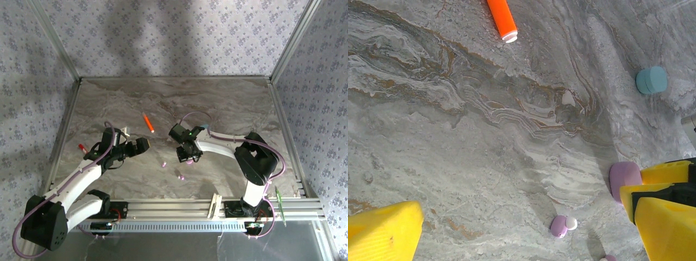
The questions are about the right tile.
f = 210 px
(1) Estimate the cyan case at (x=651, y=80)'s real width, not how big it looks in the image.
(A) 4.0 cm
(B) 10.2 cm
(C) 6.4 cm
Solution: (A)
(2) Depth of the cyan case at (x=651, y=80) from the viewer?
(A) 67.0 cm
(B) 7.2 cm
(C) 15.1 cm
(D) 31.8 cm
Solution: (D)
